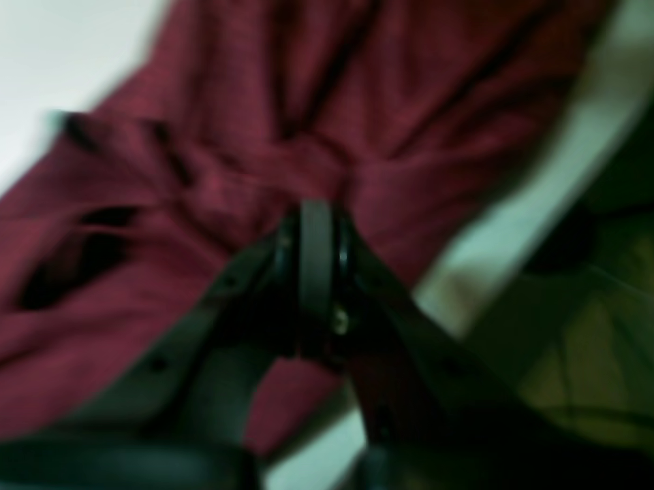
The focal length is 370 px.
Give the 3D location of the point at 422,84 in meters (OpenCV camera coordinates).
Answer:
(0.043, -0.074, 0.173)

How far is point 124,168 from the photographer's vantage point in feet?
0.554

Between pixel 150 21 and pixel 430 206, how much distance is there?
0.162 metres

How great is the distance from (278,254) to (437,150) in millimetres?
105

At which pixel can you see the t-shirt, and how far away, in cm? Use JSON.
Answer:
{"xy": [246, 82], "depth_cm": 16.8}

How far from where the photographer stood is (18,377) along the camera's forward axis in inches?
6.19

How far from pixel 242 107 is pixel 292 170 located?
0.123ft

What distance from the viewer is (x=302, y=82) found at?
0.170 metres

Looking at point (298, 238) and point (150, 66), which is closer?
point (298, 238)

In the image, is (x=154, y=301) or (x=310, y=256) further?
(x=154, y=301)

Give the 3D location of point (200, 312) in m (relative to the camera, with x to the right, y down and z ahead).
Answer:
(-0.026, 0.014, 0.075)

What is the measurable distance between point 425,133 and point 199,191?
0.105 metres

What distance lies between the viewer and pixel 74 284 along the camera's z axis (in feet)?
0.539

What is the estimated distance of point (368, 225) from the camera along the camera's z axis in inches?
6.47

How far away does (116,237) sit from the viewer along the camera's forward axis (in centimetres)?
16.6

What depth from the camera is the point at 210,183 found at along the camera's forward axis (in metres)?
0.162

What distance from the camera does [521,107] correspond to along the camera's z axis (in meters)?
0.178
